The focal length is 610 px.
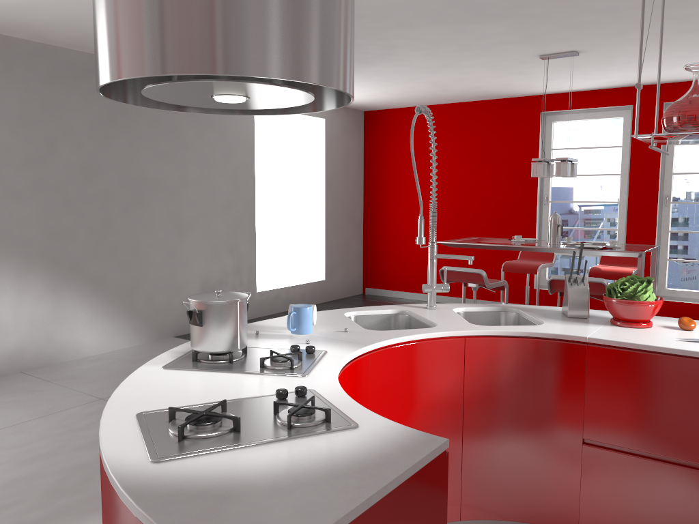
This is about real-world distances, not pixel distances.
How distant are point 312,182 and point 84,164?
11.1 ft

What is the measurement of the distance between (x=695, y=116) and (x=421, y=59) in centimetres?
341

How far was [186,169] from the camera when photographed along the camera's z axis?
19.8 feet

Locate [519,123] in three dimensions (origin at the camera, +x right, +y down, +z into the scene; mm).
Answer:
(2046, -1669, 7273)

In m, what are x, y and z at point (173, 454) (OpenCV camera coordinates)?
(-0.35, 0.39, 1.21)

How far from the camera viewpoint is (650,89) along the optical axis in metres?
6.44

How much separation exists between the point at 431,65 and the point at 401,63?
29 cm

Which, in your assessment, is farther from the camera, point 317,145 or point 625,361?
point 317,145

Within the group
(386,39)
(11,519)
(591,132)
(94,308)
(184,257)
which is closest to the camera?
(11,519)

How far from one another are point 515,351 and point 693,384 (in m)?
0.62

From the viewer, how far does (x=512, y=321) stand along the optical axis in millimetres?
2863

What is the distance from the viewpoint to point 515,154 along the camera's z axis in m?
7.34

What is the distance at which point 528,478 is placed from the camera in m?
2.42

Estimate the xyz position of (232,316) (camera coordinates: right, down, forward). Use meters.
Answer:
(-0.36, 0.17, 1.87)

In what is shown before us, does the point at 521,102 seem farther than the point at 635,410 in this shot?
Yes

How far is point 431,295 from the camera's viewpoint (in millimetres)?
2814

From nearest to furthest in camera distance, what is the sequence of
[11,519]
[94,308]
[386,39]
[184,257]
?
[11,519] → [386,39] → [94,308] → [184,257]

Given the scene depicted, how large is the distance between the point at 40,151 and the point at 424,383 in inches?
156

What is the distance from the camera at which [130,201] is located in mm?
5541

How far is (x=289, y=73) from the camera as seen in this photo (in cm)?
131

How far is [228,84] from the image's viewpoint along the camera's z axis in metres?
1.40

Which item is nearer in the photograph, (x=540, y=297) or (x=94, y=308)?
(x=94, y=308)

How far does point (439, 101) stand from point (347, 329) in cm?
587
